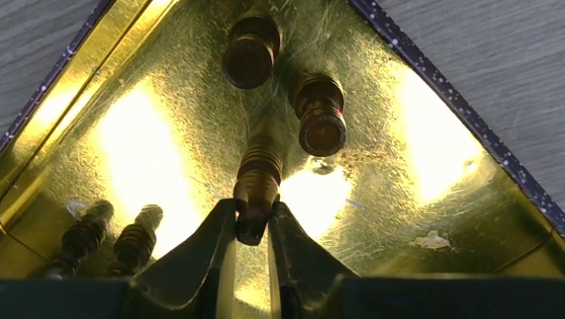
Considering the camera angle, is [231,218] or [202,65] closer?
[231,218]

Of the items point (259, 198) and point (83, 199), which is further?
point (83, 199)

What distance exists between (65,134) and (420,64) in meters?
0.131

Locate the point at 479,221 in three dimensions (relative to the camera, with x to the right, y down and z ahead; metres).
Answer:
(0.076, 0.024, 0.170)

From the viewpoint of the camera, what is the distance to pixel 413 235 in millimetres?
174

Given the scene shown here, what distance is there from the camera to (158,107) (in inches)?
5.98

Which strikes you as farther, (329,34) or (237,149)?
(237,149)

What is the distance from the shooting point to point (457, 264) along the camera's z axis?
0.180 m

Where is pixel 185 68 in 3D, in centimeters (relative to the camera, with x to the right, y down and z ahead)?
(-3.3, -3.1, 14.5)

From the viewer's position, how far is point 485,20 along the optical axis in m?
0.139

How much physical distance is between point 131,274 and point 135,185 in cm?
3.5

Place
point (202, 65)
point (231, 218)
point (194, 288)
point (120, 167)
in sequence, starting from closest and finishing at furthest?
point (194, 288), point (231, 218), point (202, 65), point (120, 167)

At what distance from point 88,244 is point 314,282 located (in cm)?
12.8

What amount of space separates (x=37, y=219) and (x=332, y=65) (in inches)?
5.51

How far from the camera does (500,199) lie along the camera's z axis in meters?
0.165

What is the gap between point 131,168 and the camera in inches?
6.47

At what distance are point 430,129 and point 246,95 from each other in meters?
0.065

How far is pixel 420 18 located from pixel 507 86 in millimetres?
39

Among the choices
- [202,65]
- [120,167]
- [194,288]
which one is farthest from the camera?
[120,167]

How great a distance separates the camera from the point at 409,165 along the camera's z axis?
159 millimetres

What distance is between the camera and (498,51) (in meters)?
0.143

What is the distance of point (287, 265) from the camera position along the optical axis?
87mm

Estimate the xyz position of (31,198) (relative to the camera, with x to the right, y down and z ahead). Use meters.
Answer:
(-0.106, 0.016, 0.173)
